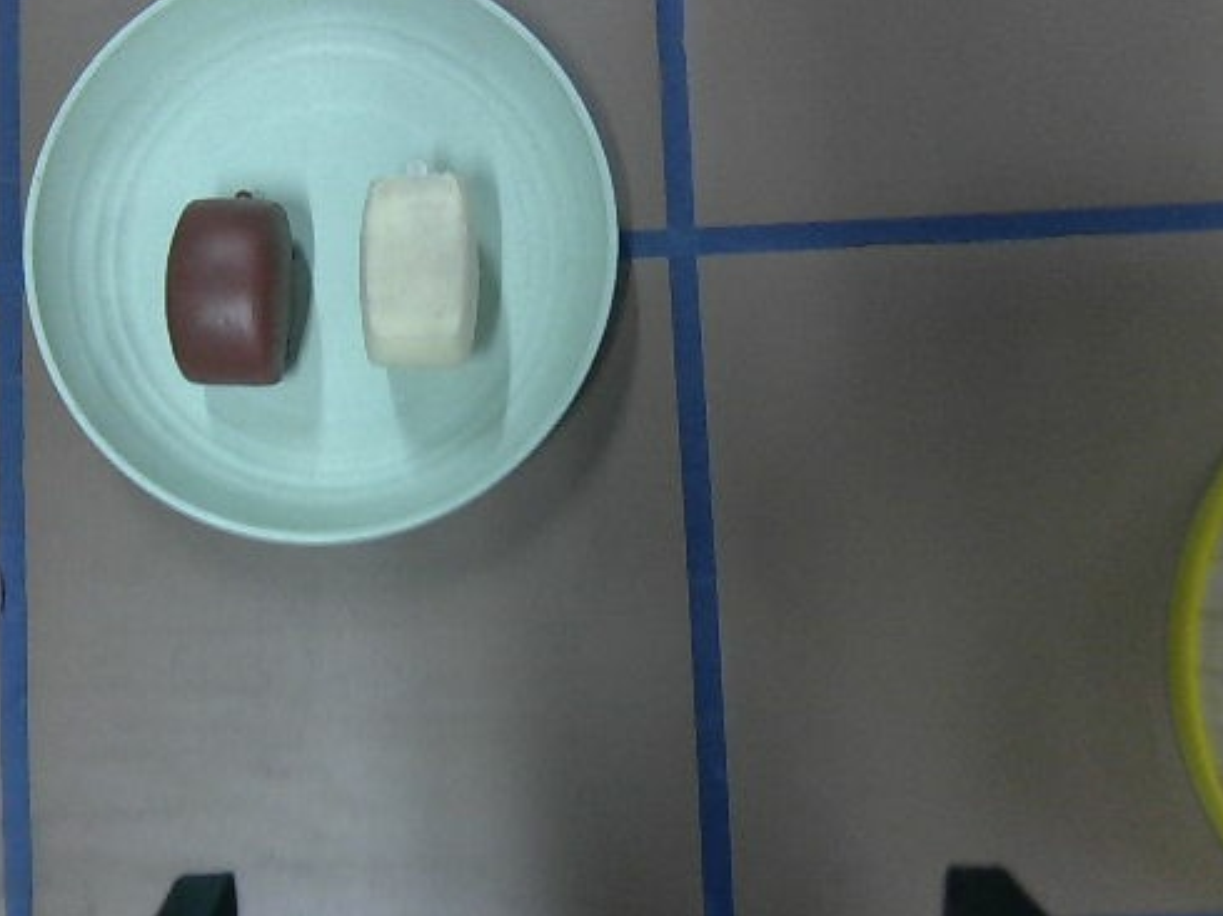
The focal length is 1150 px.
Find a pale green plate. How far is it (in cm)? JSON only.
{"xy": [290, 78], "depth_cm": 41.3}
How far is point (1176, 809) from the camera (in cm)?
38.9
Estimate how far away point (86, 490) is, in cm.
41.1
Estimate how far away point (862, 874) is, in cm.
39.3
